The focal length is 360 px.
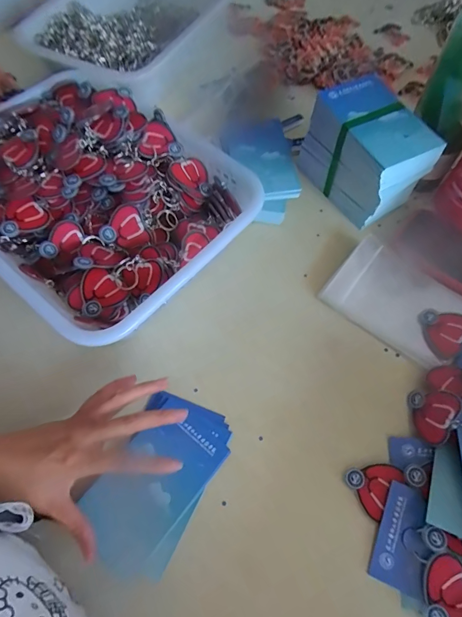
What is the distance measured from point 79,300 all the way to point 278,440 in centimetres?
25.1

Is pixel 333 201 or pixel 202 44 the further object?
pixel 202 44

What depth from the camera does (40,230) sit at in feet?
1.373

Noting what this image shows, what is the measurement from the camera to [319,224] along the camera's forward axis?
48.0cm

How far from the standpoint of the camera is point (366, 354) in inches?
15.88

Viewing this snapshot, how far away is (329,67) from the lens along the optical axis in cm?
61.3

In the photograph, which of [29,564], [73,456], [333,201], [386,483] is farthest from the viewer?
[333,201]

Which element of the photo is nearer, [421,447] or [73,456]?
[73,456]

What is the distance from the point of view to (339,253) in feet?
1.523

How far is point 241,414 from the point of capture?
1.246 ft

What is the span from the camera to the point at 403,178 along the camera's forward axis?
16.06 inches

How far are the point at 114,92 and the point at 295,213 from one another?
0.900 ft

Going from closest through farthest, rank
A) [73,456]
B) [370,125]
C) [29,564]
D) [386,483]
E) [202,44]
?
[29,564] < [73,456] < [386,483] < [370,125] < [202,44]

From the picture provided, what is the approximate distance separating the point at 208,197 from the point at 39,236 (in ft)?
0.660

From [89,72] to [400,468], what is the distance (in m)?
0.609

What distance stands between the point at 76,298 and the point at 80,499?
0.193m

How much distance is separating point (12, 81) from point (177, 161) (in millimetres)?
441

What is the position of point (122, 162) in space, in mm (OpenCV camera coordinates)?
(-127, -171, 427)

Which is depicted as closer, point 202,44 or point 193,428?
point 193,428

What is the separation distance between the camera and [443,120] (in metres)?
0.415

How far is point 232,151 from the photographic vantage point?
0.496m

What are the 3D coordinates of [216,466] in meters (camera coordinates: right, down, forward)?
(-0.013, 0.150, 0.346)

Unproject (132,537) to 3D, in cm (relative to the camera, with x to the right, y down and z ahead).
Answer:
(-8.6, 20.2, 32.2)
